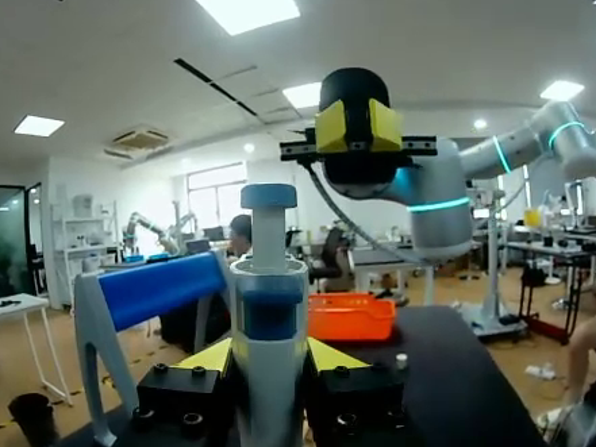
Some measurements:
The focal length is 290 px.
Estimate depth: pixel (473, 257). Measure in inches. 174.5 in.
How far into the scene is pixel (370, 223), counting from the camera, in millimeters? Roughly 5367 mm from the viewpoint.
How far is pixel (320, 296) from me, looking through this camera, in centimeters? 85.6 cm.
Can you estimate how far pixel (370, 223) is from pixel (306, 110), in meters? Roughly 2.533 m in a straight line.
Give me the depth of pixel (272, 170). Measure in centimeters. The depth is 583.7 cm.
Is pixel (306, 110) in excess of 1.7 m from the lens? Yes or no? yes
